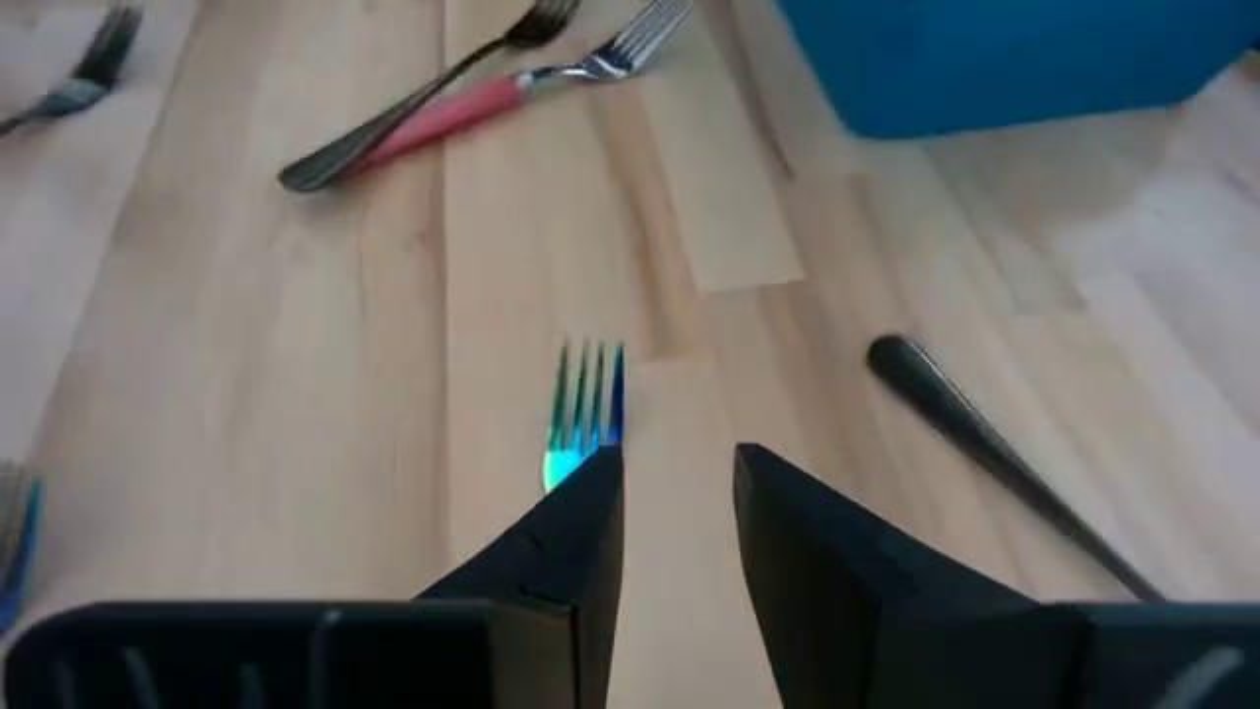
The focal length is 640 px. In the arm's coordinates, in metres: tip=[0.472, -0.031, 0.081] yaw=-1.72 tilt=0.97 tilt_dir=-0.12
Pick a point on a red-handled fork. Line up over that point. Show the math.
Red-handled fork: pixel (615, 62)
Where the gripper would land: (674, 597)
Error right in the image ≈ -0.020 m
Error up in the image ≈ 0.246 m
Image right, in the arm's axes = (cos(yaw), sin(yaw)) = (cos(-1.72), sin(-1.72)) = (-0.149, -0.989)
Image up, in the arm's axes = (-sin(yaw), cos(yaw)) = (0.989, -0.149)
Move = error right × image right + error up × image up = -0.020 × (-0.149, -0.989) + 0.246 × (0.989, -0.149) = (0.246, -0.017) m
Target = tip + move = (0.472, -0.031) + (0.246, -0.017) = (0.718, -0.048) m
Distance to move = √(0.246² + (-0.017)²) = 0.247 m
Lined up to begin with (within 0.02 m)? 0.247 ≥ 0.02, so no
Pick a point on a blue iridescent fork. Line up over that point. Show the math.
Blue iridescent fork: pixel (579, 432)
Where the gripper would land: (674, 597)
Error right in the image ≈ -0.029 m
Error up in the image ≈ 0.051 m
Image right, in the arm's axes = (cos(yaw), sin(yaw)) = (cos(-1.72), sin(-1.72)) = (-0.149, -0.989)
Image up, in the arm's axes = (-sin(yaw), cos(yaw)) = (0.989, -0.149)
Move = error right × image right + error up × image up = -0.029 × (-0.149, -0.989) + 0.051 × (0.989, -0.149) = (0.055, 0.021) m
Target = tip + move = (0.472, -0.031) + (0.055, 0.021) = (0.527, -0.010) m
Distance to move = √(0.055² + 0.021²) = 0.059 m
Lined up to begin with (within 0.02 m)? 0.059 ≥ 0.02, so no
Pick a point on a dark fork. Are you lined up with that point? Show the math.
Dark fork: pixel (321, 168)
Where the gripper would land: (674, 597)
Error right in the image ≈ -0.140 m
Error up in the image ≈ 0.167 m
Image right, in the arm's axes = (cos(yaw), sin(yaw)) = (cos(-1.72), sin(-1.72)) = (-0.149, -0.989)
Image up, in the arm's axes = (-sin(yaw), cos(yaw)) = (0.989, -0.149)
Move = error right × image right + error up × image up = -0.140 × (-0.149, -0.989) + 0.167 × (0.989, -0.149) = (0.186, 0.114) m
Target = tip + move = (0.472, -0.031) + (0.186, 0.114) = (0.658, 0.083) m
Distance to move = √(0.186² + 0.114²) = 0.218 m
Lined up (within 0.02 m)? 0.218 ≥ 0.02, so no
